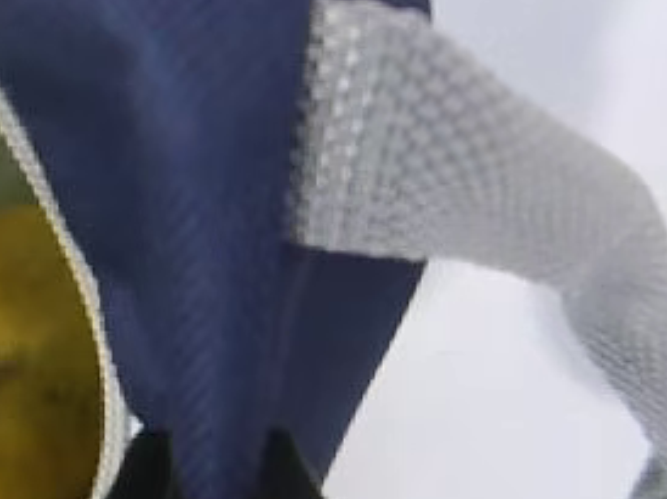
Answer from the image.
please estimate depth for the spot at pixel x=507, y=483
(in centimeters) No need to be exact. 29 cm or so.
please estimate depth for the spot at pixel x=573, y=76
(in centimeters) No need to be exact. 29 cm or so.
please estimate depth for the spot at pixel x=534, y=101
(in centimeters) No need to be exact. 29 cm or so.
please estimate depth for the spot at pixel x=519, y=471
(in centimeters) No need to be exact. 29 cm or so.
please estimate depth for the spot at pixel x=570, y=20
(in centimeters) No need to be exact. 29 cm or so.
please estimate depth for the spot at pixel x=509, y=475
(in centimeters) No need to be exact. 29 cm or so.
